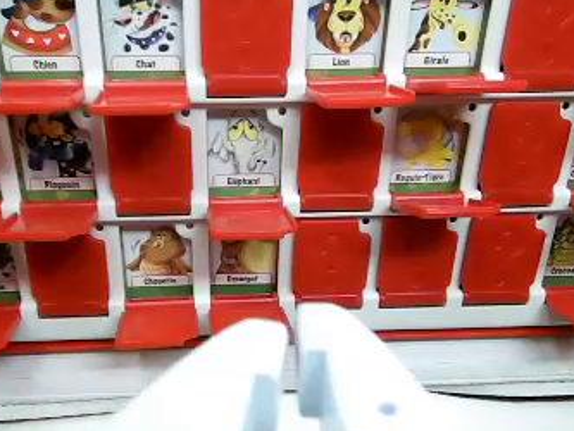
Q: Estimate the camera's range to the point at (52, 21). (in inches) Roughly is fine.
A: Approximately 7 in
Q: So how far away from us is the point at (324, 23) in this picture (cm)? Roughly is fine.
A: Approximately 20 cm
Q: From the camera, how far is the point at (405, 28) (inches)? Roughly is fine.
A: Approximately 8 in
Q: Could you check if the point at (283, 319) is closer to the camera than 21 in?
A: Yep
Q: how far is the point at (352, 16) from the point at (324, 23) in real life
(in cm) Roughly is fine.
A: Approximately 1 cm
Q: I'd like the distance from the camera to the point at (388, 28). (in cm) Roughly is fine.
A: Approximately 20 cm
